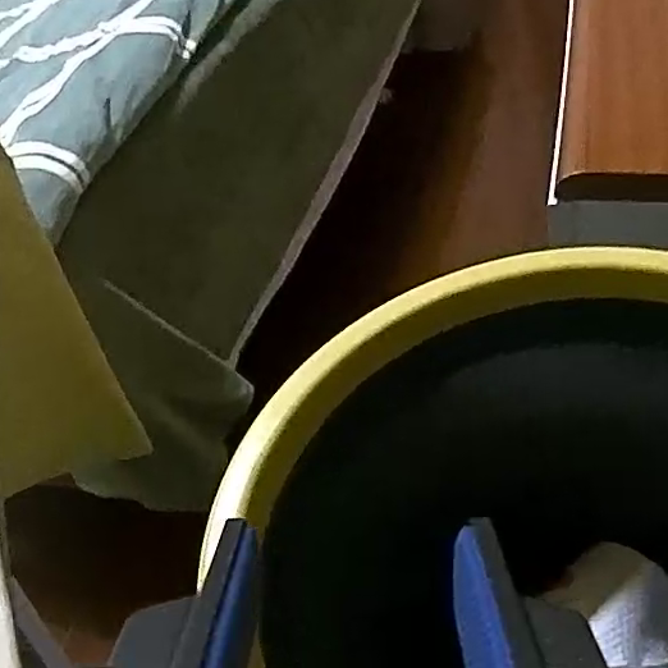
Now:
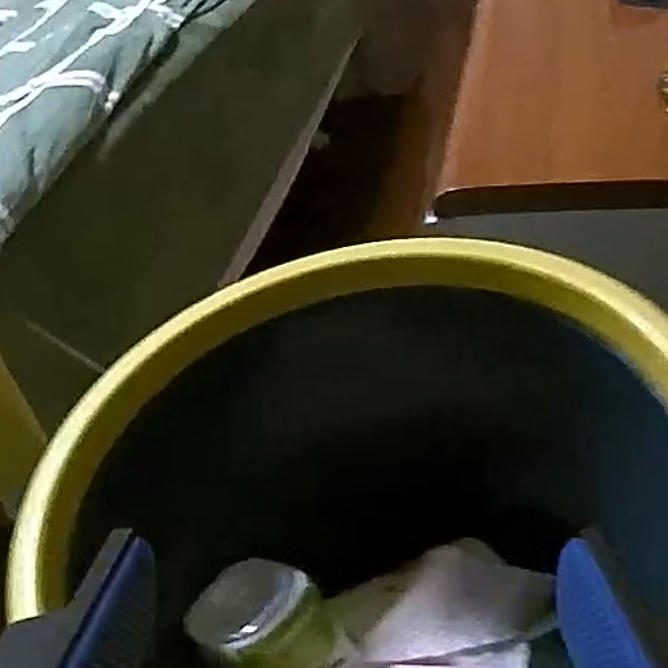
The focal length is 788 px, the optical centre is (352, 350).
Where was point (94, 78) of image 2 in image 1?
[170, 26]
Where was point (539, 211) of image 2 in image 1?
out of view
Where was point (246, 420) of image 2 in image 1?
[424, 430]
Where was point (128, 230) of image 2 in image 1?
[203, 186]
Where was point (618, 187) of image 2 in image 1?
out of view
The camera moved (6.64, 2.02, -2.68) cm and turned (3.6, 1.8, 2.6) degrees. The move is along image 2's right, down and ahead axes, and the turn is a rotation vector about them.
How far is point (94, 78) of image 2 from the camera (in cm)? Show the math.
In image 1: (170, 26)
Lens distortion: too large to triangulate
Depth ~ 99.3 cm
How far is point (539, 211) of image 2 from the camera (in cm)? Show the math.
In image 1: out of view, so can't triangulate
Depth ~ 57.3 cm
